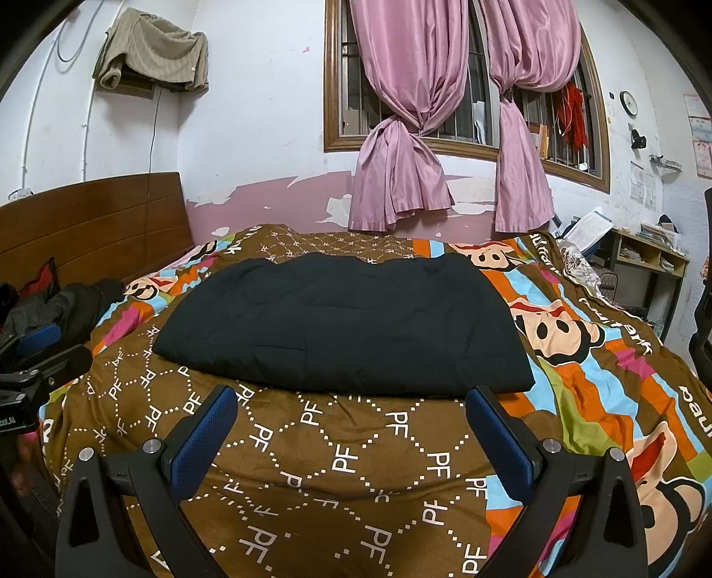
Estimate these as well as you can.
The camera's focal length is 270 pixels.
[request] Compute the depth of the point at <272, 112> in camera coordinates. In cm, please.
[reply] About 110.6cm.
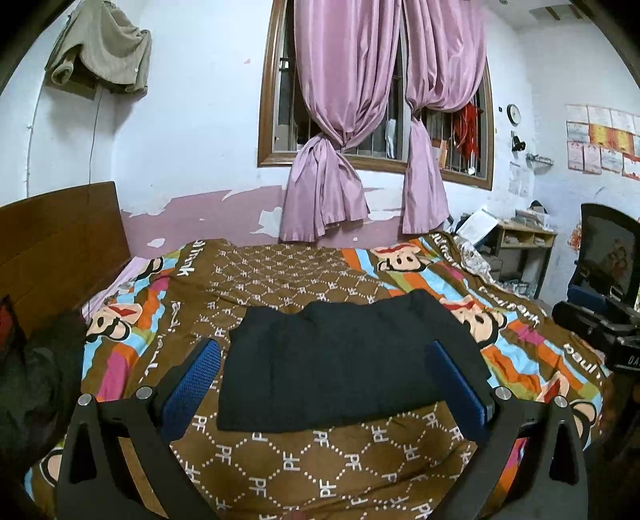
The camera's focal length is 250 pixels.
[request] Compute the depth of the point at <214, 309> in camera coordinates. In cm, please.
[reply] About 65.4cm.
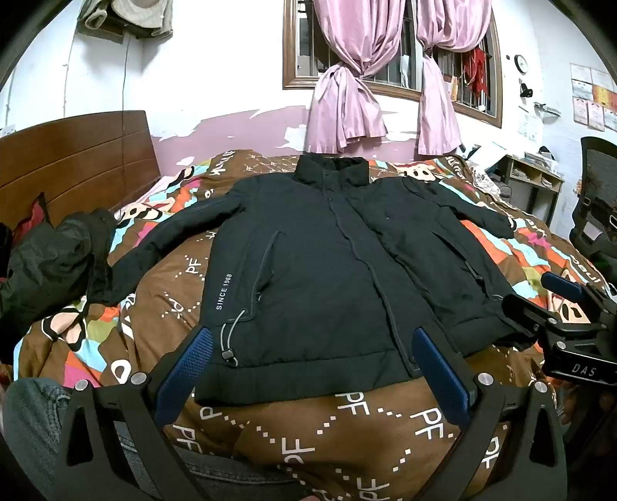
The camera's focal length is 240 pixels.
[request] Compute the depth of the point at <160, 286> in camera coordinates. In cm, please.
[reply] About 31.2cm.
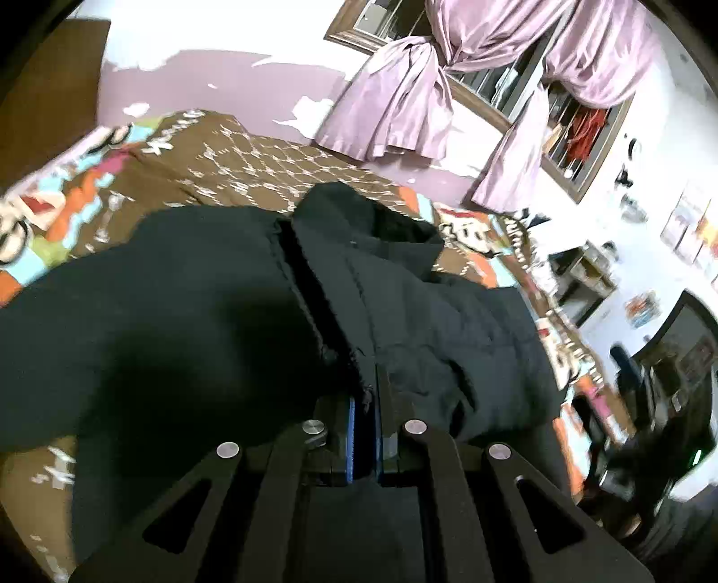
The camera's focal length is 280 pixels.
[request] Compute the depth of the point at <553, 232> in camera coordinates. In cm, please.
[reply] About 118.2cm.
